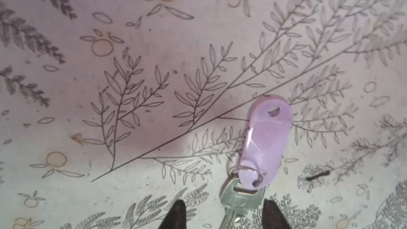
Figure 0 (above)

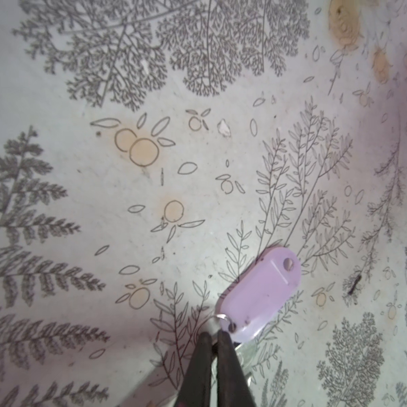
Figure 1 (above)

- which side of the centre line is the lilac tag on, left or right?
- Right
